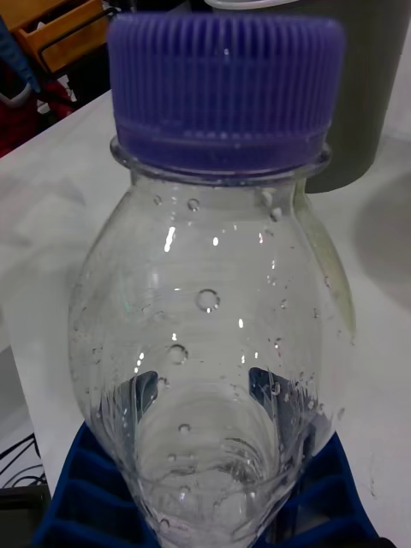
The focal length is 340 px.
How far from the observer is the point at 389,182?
0.419 metres

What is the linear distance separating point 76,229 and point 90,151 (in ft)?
0.773

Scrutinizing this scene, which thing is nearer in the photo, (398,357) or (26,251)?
(398,357)

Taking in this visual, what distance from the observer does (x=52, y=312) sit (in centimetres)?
45.5

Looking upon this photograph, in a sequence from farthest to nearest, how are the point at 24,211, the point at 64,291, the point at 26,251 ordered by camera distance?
the point at 24,211, the point at 26,251, the point at 64,291

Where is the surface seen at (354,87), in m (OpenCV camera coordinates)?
(0.149, -0.184, 0.324)

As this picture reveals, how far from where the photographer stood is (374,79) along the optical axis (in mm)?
325

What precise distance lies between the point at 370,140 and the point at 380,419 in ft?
1.020

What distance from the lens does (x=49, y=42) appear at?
3.397 feet

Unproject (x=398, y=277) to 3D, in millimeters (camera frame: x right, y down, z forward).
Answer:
(203, 1, 345)

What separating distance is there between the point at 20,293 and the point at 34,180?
1.004 ft

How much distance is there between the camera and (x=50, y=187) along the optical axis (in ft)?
2.150

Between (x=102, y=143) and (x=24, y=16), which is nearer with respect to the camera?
(x=102, y=143)

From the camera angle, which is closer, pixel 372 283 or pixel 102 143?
pixel 372 283

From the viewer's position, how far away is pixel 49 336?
16.97 inches

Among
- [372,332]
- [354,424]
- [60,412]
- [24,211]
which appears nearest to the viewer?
[354,424]

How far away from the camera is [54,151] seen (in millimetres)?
742

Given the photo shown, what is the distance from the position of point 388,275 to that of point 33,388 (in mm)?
416

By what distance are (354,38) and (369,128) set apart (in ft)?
0.385

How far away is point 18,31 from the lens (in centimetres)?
108.5

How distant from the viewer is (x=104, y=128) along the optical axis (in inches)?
28.97

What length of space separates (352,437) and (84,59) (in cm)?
130.7

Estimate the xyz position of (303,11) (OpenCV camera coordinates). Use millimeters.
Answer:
(81, -213, 267)
